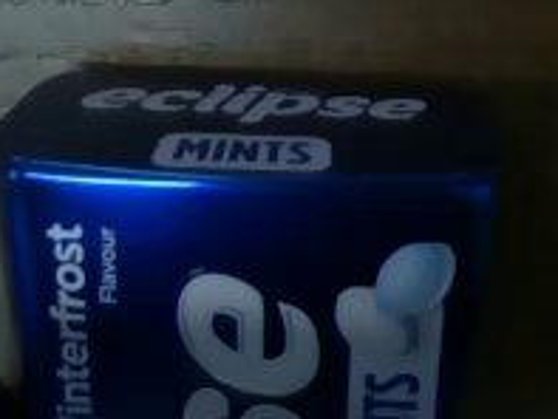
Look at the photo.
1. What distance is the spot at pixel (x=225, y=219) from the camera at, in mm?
69 mm.
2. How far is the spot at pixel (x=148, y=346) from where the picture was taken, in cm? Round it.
7 cm.
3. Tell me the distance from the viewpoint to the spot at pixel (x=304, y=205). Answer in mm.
69 mm.
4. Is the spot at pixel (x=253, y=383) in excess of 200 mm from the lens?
No.
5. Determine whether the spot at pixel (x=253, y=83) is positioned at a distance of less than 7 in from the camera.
Yes.
